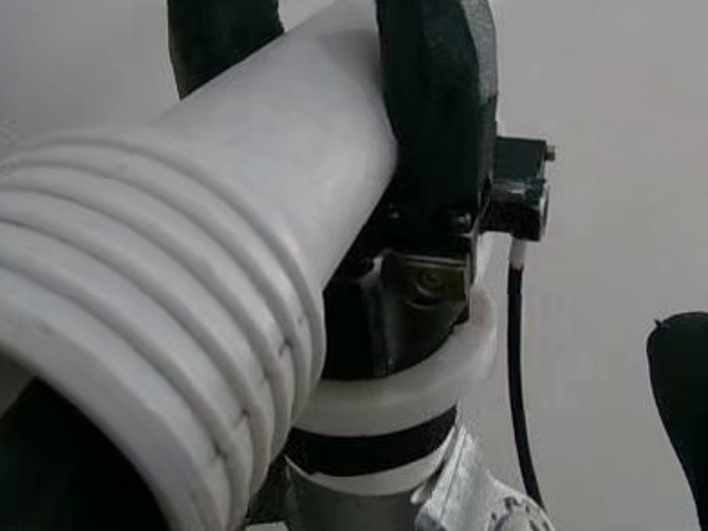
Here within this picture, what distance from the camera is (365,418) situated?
0.158 m

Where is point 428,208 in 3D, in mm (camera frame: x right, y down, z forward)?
(11, -9, 114)

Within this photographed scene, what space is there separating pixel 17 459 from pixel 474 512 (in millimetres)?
180

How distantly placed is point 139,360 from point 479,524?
182 millimetres

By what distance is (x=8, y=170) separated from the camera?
0.239 feet

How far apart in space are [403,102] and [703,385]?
2.14 inches

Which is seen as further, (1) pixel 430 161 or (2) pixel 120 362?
(1) pixel 430 161

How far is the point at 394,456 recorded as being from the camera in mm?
178

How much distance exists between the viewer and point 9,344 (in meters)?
0.061

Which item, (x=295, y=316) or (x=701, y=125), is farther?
(x=701, y=125)

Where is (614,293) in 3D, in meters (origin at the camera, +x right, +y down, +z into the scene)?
(0.201, 0.022, 0.566)

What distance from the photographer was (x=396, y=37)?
102mm

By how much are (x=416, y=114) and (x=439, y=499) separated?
12.6 centimetres

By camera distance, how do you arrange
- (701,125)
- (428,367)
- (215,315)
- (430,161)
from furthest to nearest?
(701,125) → (428,367) → (430,161) → (215,315)

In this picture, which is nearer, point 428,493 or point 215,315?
point 215,315

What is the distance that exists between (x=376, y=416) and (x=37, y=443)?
10.4 cm

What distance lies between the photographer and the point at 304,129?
89mm

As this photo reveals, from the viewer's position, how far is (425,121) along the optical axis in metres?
0.105

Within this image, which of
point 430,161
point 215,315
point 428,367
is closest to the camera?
point 215,315

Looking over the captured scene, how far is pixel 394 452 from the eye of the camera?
0.177 metres

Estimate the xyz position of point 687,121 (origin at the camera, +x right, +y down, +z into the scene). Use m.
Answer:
(0.257, -0.111, 0.566)

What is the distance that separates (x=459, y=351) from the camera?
0.541 ft

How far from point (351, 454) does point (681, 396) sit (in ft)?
0.333
